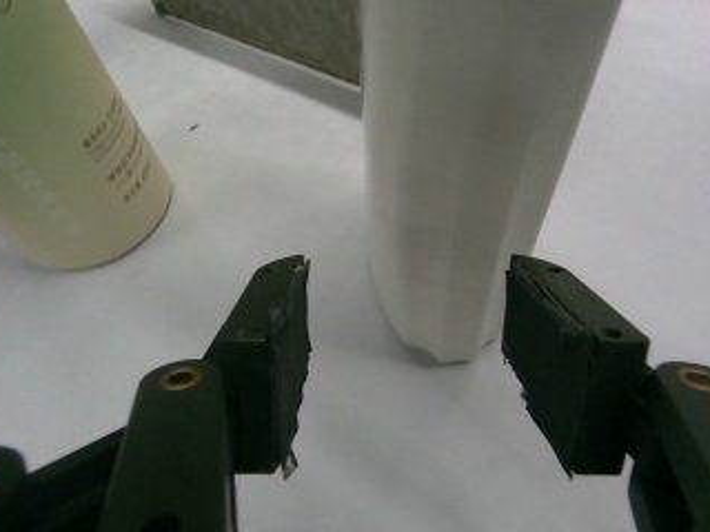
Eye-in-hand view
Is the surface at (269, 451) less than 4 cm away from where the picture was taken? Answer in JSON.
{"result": false}
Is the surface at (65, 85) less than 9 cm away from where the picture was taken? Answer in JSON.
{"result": false}
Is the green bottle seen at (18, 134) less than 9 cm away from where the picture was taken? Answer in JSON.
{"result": false}
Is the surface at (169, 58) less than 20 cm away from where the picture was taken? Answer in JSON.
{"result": false}
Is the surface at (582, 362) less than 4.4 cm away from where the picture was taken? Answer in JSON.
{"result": false}
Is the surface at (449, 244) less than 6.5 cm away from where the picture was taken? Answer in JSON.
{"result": false}
